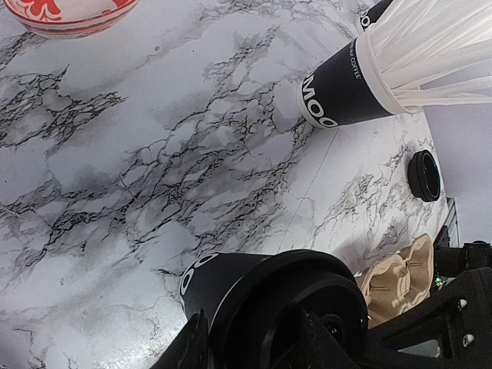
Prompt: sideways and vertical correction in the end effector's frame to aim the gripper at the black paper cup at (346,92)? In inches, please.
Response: In gripper coordinates, pointing the fingers straight at the black paper cup at (346,92) calls for a shift of 3.2 inches to the right and 3.1 inches up.

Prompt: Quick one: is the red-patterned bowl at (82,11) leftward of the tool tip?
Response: Yep

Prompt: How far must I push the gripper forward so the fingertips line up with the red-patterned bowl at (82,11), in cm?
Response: 13.1 centimetres more.

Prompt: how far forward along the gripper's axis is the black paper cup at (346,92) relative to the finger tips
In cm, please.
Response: About 16.1 centimetres, forward only.

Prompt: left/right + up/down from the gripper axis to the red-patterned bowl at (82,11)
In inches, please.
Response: Shift 5.5 inches to the left and 6.3 inches up.

